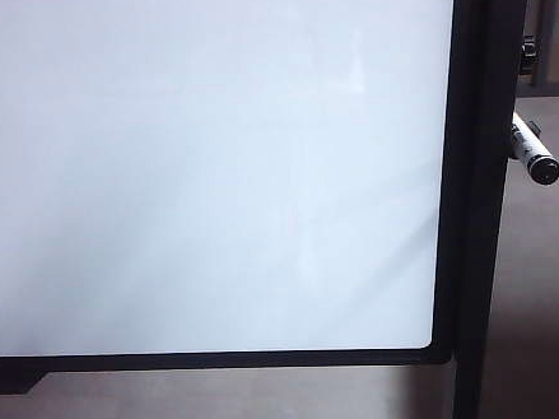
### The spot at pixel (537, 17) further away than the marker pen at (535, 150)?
Yes.

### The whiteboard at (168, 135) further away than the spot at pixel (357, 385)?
No.

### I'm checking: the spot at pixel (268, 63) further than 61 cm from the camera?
No.

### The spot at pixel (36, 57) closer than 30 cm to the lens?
No.

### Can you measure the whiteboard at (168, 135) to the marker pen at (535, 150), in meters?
Around 0.230 m.

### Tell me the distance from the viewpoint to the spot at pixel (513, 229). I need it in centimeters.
Around 192.6 cm.

